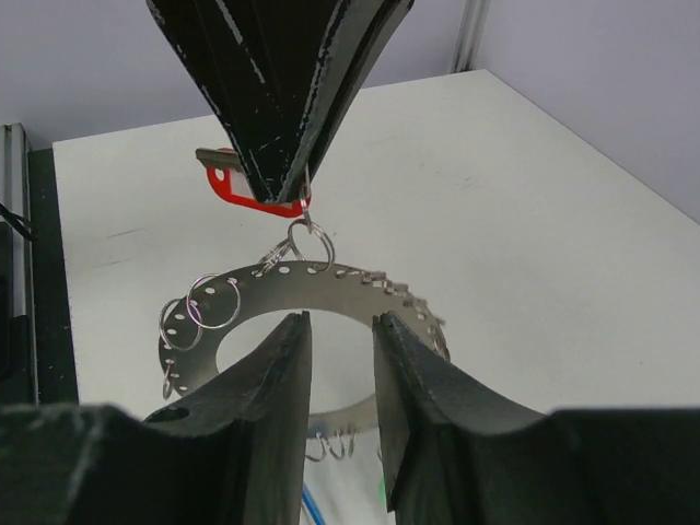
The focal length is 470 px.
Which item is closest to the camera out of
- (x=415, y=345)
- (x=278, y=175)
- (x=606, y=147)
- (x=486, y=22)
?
(x=415, y=345)

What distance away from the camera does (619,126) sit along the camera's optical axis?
0.643 metres

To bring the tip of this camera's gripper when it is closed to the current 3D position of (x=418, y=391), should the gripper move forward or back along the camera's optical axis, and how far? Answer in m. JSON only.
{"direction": "back", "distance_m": 0.066}

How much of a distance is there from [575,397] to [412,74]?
0.631 metres

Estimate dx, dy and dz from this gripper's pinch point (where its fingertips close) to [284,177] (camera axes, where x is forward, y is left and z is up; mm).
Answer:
(11, 20, 48)

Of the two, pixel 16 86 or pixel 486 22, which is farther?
pixel 486 22

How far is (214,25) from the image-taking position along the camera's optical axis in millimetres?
136

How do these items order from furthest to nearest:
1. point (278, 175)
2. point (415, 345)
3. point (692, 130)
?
point (692, 130) → point (278, 175) → point (415, 345)

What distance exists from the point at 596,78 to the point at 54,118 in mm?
755

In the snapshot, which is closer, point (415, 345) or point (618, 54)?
point (415, 345)

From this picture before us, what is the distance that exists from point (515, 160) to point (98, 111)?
59.1 cm

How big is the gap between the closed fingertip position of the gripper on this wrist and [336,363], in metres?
0.268

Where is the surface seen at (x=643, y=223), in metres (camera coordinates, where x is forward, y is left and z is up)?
(0.576, -0.358, 0.047)

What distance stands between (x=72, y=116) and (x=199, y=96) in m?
0.177

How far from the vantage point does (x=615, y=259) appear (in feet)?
1.741

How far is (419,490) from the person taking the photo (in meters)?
0.068

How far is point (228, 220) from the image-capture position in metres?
0.528

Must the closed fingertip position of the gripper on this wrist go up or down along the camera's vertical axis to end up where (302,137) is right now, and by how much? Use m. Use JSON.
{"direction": "up", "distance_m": 0.058}

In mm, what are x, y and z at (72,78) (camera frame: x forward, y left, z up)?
(627, 373, 247)

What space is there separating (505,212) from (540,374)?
221mm

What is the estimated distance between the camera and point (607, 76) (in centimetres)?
63.8

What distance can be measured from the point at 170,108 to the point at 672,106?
2.222ft

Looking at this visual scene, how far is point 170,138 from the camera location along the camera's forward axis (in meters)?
0.632

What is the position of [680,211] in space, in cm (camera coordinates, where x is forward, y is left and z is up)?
(59.8, -42.0, 6.4)

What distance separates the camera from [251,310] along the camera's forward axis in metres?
0.185

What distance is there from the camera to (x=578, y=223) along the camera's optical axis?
56.8cm

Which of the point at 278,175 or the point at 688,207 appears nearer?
the point at 278,175
